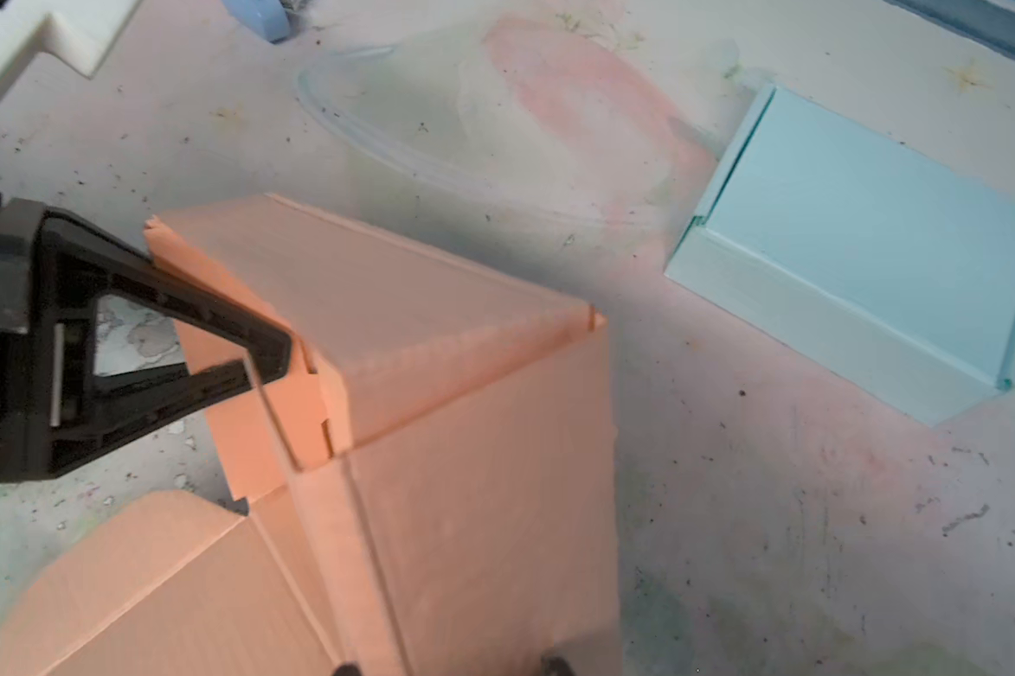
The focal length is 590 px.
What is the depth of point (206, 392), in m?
0.194
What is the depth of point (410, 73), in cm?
37.6
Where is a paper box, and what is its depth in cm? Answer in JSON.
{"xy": [420, 462], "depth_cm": 7.7}
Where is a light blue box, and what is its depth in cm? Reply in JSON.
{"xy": [870, 254], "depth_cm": 28.3}
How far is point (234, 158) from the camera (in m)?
0.349
